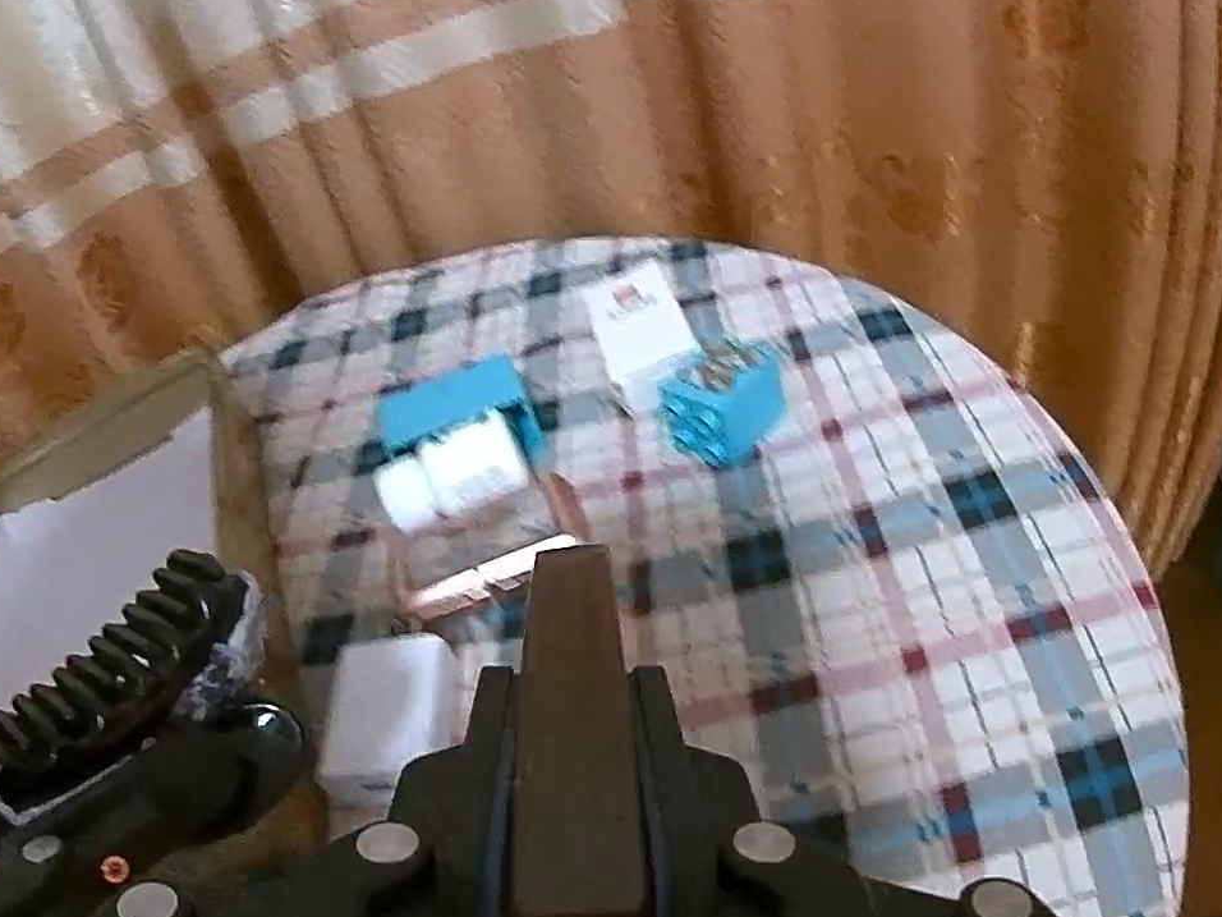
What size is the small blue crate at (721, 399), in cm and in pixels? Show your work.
True span: about 5.1 cm
Opposite edges: (715, 340), (728, 466)
Apparent span = sqrt((728 - 715)^2 + (466 - 340)^2) = 127 px
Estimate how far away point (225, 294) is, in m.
0.566
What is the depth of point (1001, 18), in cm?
46.6
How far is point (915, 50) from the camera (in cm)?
46.5
